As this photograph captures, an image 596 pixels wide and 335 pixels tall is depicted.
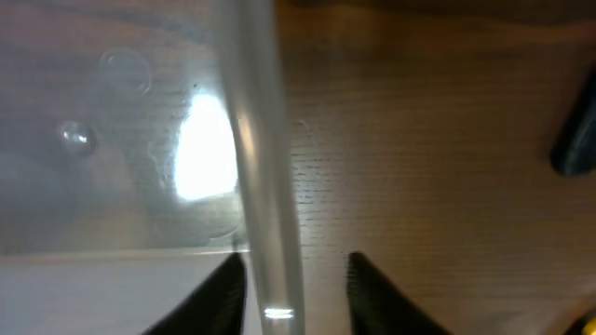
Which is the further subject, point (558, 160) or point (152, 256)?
point (152, 256)

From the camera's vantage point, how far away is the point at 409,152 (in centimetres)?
15.1

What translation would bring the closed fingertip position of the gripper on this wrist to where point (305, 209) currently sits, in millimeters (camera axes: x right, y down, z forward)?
(6, -10, 74)

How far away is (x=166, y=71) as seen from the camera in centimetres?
12.8

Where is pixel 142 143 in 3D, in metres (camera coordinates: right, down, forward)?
(-0.074, -0.011, 0.146)

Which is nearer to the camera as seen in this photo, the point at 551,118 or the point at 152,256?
the point at 551,118

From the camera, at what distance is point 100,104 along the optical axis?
135mm

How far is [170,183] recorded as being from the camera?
15.8 centimetres

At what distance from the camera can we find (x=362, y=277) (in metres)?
0.08

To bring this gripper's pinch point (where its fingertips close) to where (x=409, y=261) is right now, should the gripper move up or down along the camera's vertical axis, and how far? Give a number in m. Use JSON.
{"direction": "down", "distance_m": 0.027}

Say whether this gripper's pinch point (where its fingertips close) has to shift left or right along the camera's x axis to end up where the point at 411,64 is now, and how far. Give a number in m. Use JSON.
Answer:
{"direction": "right", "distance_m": 0.050}

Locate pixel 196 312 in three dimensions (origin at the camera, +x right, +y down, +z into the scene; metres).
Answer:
(-0.020, 0.029, 0.060)

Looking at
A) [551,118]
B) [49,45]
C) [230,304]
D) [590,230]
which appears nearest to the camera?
[230,304]

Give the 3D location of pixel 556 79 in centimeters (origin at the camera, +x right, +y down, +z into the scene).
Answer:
(11.6, -3.9, 13.3)

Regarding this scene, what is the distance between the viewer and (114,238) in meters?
0.18

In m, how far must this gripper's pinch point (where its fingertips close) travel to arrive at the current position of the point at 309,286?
0.12

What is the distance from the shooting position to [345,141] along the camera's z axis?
0.15 m

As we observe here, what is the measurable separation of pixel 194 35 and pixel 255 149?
0.06 m

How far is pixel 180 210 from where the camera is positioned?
0.549 ft

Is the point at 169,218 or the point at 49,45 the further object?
the point at 169,218

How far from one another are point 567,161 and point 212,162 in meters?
0.17

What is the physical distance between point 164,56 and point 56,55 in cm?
4.4

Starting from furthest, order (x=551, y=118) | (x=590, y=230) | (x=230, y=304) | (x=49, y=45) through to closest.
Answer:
1. (x=590, y=230)
2. (x=551, y=118)
3. (x=49, y=45)
4. (x=230, y=304)

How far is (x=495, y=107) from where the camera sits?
139 mm

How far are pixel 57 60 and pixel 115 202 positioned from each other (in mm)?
74

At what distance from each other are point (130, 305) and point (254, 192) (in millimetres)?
136
